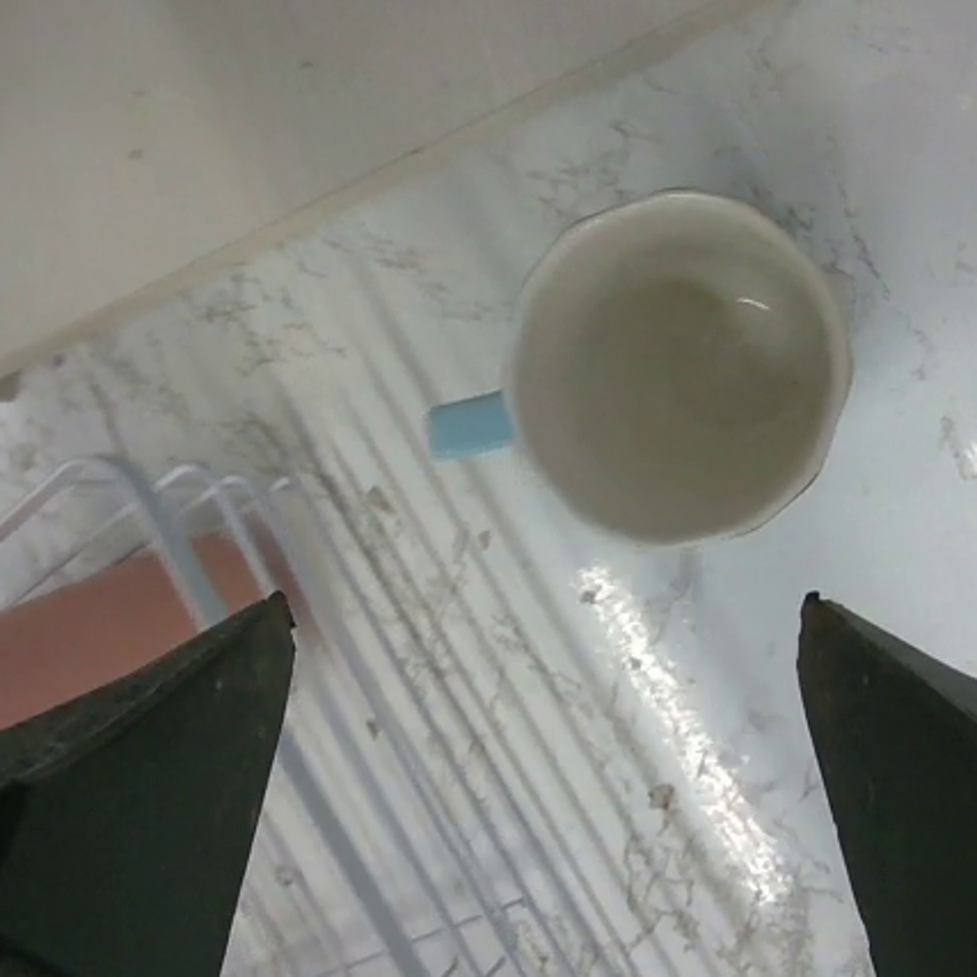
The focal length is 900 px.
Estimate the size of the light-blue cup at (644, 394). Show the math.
Physical span ≈ 8.2 cm
Edges: (590, 523), (727, 199)
Apparent span = sqrt((727 - 590)^2 + (523 - 199)^2) = 352 px
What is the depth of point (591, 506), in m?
0.222
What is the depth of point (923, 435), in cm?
29.4
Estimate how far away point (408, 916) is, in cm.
39.8
